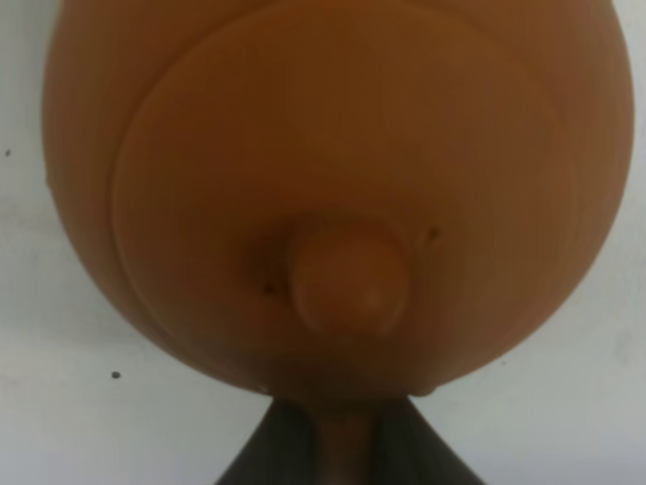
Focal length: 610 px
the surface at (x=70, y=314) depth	18 centimetres
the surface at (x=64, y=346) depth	18 centimetres
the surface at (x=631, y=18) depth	13 centimetres
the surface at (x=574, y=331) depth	18 centimetres
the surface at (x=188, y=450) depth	21 centimetres
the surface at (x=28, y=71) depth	14 centimetres
